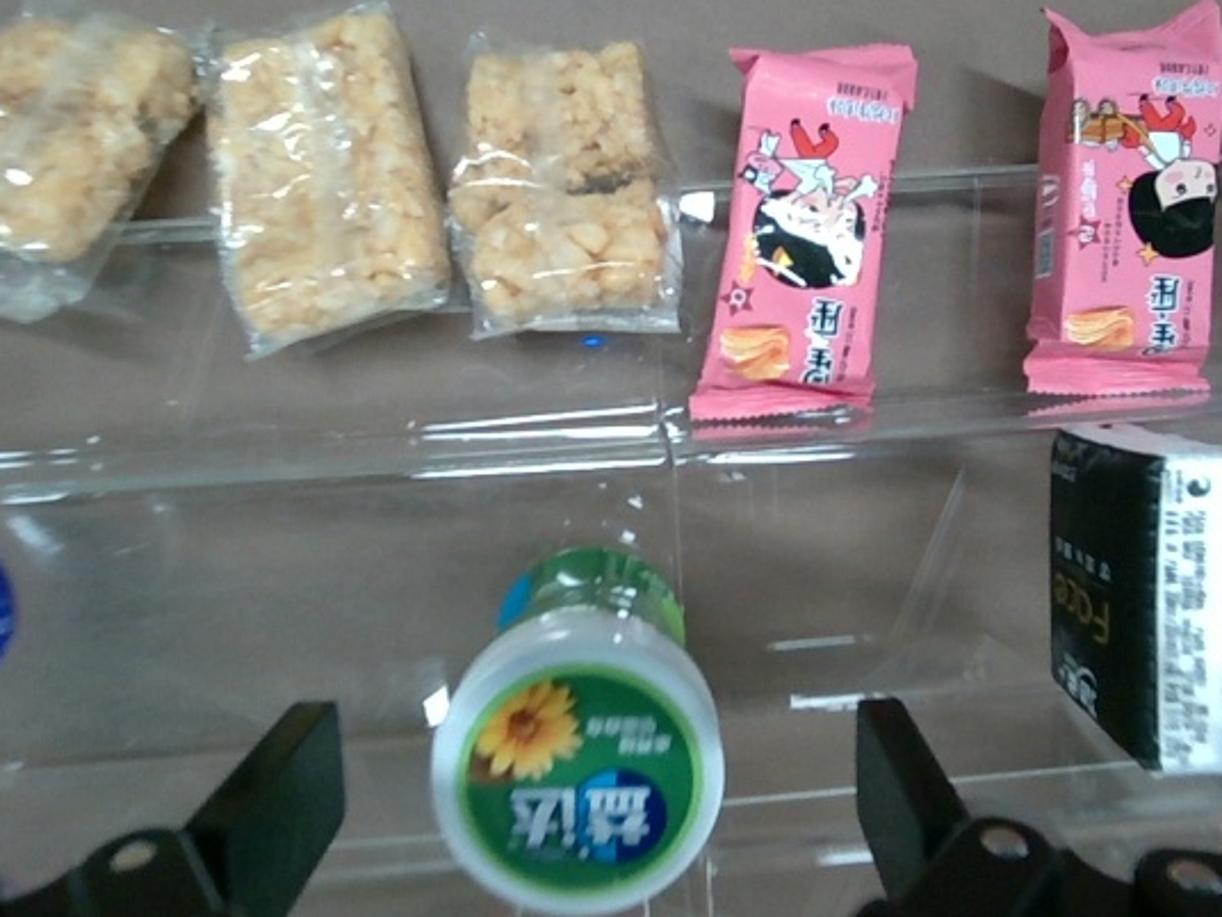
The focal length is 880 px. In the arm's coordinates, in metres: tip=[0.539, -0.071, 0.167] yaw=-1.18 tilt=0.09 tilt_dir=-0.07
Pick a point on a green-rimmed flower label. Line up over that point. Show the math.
Green-rimmed flower label: pixel (580, 758)
Spot straight below the gripper: (608, 695)
Offset right in the image ≈ -0.005 m
Offset up in the image ≈ -0.013 m
Image right, in the arm's axes = (cos(yaw), sin(yaw)) = (cos(-1.18), sin(-1.18)) = (0.381, -0.925)
Image up, in the arm's axes = (-sin(yaw), cos(yaw)) = (0.925, 0.381)
Move = offset right · image right + offset up · image up = -0.005 · (0.381, -0.925) + (-0.013) · (0.925, 0.381) = (-0.014, 0.000) m
Goal = tip + move = (0.539, -0.071) + (-0.014, 0.000) = (0.525, -0.071) m
Length of the move = √((-0.014)² + 0.000²) = 0.014 m
Lined up already (within 0.02 m)? 0.014 < 0.02, so yes
